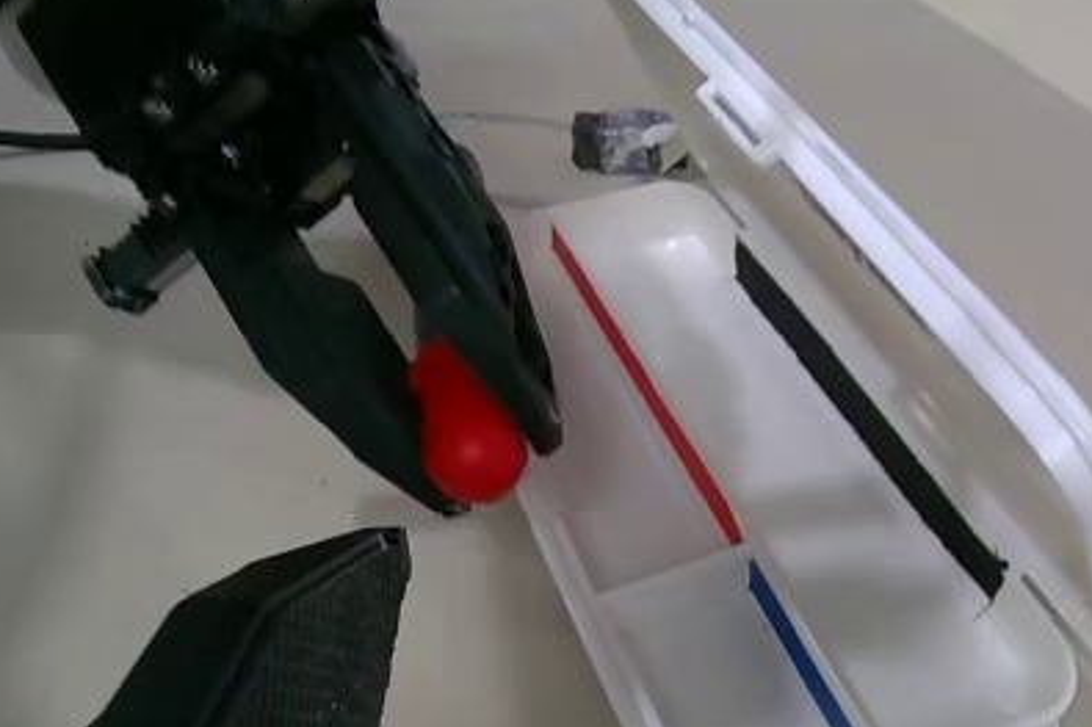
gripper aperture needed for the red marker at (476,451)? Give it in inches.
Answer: 0.6 inches
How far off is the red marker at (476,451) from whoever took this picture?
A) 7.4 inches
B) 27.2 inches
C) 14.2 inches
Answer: A
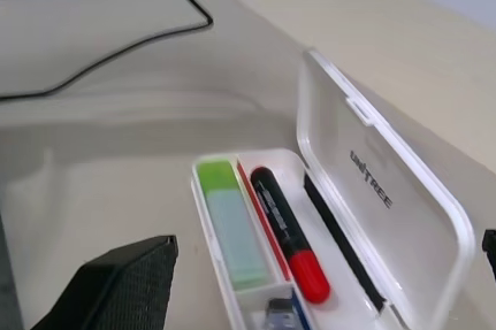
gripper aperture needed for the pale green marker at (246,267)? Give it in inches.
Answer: 1.0 inches
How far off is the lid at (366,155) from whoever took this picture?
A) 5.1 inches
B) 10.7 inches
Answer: B
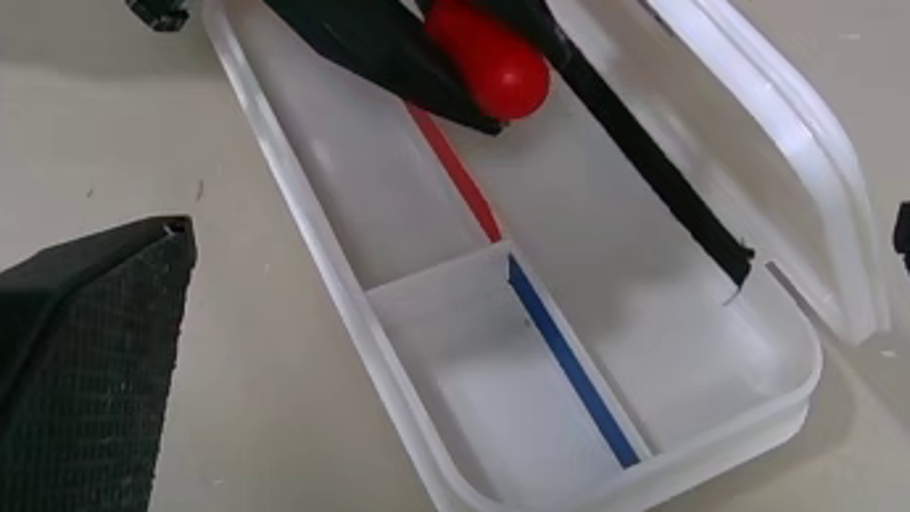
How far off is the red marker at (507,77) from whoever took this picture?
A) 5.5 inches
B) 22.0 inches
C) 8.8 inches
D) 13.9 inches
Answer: C
